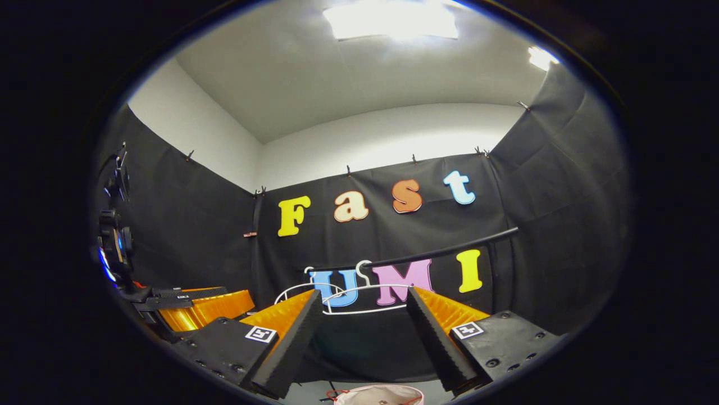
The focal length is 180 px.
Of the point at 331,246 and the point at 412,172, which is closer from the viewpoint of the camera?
the point at 331,246

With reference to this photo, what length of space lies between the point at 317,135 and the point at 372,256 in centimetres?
178.8

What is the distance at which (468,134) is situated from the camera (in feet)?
5.532

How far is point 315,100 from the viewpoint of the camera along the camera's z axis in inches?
71.15

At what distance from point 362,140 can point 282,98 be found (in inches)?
47.21

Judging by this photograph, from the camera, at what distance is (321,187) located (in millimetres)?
1285

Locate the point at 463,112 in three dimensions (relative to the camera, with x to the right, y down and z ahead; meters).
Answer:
(1.448, -1.504, 1.886)

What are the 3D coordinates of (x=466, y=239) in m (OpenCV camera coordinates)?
(0.647, 0.224, 0.948)

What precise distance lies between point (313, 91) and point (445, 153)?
5.564 ft

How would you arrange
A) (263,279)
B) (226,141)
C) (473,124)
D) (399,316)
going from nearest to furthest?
(399,316), (263,279), (226,141), (473,124)

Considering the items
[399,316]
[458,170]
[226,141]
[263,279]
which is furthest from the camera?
[226,141]

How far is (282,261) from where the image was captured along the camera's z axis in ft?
3.550

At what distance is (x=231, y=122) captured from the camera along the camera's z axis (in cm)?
162.2

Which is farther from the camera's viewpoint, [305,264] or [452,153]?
[452,153]

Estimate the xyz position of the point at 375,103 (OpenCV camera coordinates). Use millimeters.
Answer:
(192, -1548, 1992)

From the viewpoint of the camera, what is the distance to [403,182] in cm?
119.3

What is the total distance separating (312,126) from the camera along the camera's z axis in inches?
86.34

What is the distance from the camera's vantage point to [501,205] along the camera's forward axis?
0.979 m

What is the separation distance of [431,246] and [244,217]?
1316 mm

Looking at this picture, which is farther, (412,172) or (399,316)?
(412,172)

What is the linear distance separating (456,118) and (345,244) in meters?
2.219

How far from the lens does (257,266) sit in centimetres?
105.0

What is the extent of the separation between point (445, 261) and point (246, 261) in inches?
51.07
